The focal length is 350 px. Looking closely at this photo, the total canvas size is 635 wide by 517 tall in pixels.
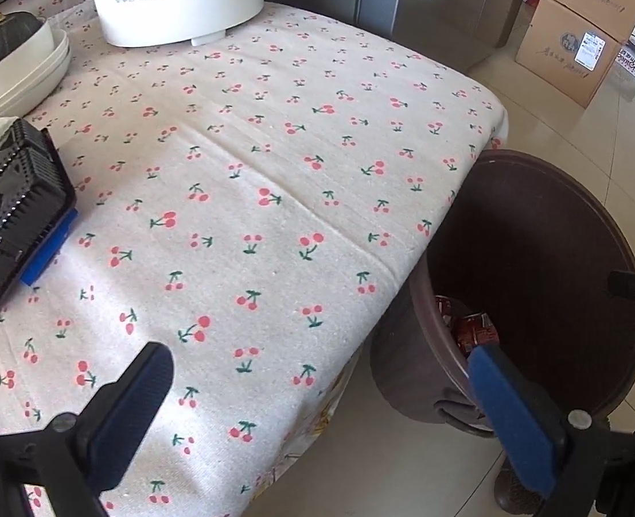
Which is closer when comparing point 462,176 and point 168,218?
point 168,218

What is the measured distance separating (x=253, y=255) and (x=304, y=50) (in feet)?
0.832

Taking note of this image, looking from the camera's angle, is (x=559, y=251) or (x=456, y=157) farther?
(x=559, y=251)

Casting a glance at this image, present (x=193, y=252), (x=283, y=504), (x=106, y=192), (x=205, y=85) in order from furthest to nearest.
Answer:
(x=283, y=504), (x=205, y=85), (x=106, y=192), (x=193, y=252)

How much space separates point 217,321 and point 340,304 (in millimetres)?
63

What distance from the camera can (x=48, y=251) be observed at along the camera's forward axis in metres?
0.179

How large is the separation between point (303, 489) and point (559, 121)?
1122mm

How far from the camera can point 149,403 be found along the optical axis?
87mm

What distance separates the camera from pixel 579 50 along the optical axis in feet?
2.547

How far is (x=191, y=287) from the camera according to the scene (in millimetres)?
179

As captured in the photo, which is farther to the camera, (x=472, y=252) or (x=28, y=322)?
(x=472, y=252)

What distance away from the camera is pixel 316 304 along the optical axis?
0.178 metres

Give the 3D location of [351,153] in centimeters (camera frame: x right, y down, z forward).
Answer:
(2.4, -7.3, 23.8)

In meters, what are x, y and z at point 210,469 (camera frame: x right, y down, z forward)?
(-0.050, 0.100, 0.139)

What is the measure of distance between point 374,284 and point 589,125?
1189 mm

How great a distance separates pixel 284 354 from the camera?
0.538 ft

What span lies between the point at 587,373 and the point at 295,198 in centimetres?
33.8

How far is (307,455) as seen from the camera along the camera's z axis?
41.3cm

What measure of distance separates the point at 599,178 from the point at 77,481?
43.13 inches

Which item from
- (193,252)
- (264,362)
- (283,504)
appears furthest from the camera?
(283,504)

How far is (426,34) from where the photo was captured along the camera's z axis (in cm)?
51.3

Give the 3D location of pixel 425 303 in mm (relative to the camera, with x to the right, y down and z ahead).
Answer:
(69, 29, 218)

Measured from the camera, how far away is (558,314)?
1.182 ft
